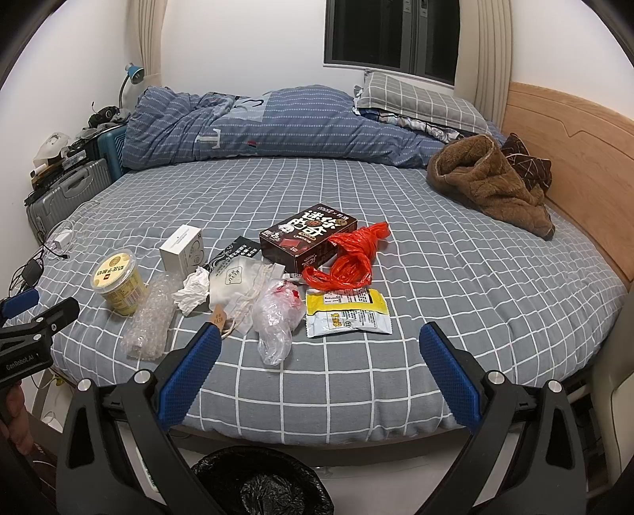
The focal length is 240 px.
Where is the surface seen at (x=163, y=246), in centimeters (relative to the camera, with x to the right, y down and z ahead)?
(-24.0, -1.8, 31.1)

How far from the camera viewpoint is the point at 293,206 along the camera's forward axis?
57.6 cm

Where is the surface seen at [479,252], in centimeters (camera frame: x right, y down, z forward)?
(33.6, -1.3, 44.5)

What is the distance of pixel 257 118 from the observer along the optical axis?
2.763 ft

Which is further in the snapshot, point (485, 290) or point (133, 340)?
point (485, 290)

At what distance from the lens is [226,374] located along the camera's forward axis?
0.238 metres

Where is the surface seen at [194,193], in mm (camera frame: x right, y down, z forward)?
(-389, -198, 649)

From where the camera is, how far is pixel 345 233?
0.380 meters

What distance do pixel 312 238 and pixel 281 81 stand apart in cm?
116.7

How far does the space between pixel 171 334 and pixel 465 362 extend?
12.82 inches

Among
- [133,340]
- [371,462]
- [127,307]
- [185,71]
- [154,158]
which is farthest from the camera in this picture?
[185,71]

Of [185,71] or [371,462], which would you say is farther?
[185,71]

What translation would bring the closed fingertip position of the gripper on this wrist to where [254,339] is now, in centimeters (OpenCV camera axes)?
(-8.3, 6.2, 14.6)

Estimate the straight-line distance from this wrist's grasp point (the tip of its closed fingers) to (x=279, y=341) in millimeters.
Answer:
127

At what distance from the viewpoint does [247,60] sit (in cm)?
96.6

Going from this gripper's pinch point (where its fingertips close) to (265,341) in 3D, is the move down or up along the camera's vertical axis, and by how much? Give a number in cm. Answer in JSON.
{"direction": "down", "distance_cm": 5.1}

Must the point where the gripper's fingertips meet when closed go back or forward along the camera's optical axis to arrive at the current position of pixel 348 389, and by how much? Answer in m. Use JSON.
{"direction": "forward", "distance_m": 0.108}

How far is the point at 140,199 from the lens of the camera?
0.624 meters

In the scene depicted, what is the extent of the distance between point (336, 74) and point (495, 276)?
1251mm

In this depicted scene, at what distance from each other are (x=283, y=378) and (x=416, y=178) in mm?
830

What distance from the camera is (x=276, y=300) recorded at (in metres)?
0.263

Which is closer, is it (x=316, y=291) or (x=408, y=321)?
(x=408, y=321)

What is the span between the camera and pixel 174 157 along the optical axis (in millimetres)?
886

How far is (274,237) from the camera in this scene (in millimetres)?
377

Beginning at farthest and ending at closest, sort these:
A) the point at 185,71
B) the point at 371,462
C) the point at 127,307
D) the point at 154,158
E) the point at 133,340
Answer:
the point at 185,71, the point at 154,158, the point at 371,462, the point at 127,307, the point at 133,340

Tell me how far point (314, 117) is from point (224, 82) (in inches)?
27.27

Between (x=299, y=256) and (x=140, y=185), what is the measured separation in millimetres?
837
